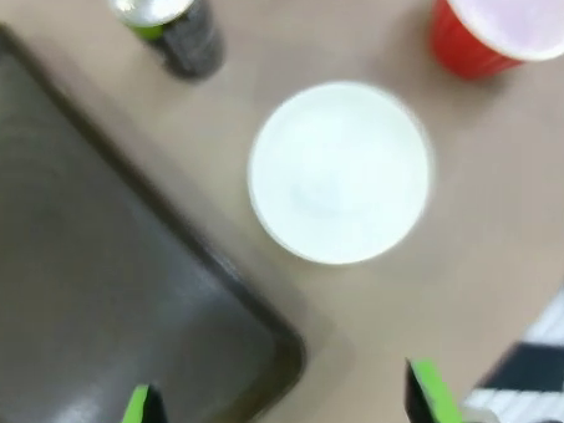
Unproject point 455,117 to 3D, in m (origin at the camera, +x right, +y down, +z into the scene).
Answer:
(0.142, -0.076, 0.345)

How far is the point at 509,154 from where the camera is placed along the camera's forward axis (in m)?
0.354

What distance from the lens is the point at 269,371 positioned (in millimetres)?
315

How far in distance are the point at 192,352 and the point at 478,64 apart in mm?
296

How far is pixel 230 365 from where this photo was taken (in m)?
0.313

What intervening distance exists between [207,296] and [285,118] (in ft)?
0.448

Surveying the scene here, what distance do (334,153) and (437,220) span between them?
0.103 m

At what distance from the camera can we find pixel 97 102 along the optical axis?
30.3 cm

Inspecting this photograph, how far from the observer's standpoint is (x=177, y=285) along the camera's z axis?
1.012 ft

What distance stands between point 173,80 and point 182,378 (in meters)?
0.217

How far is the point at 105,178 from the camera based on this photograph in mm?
302

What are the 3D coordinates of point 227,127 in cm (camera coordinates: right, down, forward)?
(-3.9, -6.0, 31.8)

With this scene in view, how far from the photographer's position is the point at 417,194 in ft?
1.030

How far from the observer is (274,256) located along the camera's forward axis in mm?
322
